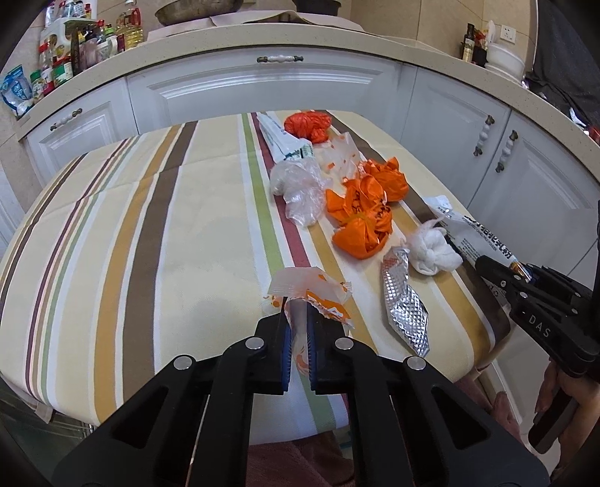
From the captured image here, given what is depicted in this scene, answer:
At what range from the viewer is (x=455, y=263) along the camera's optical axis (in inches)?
6.34

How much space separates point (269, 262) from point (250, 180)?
4.70 inches

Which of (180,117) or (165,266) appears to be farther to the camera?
(180,117)

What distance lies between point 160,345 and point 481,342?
0.244 meters

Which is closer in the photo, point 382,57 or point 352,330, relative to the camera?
point 352,330

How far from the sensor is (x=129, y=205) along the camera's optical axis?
0.225 m

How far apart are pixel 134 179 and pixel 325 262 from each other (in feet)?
0.966

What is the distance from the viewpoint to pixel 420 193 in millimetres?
259

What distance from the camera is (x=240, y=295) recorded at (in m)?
0.161

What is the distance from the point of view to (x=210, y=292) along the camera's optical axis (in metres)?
0.161

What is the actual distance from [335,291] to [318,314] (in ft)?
0.062

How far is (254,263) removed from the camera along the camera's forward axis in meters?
0.180

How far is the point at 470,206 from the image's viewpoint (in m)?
0.522

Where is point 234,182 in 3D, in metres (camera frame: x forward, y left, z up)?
(0.254, 0.076, 0.069)

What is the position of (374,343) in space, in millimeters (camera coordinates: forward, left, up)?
(139, -49, -68)

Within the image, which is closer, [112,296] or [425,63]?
[112,296]

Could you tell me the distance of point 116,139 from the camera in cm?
41.9
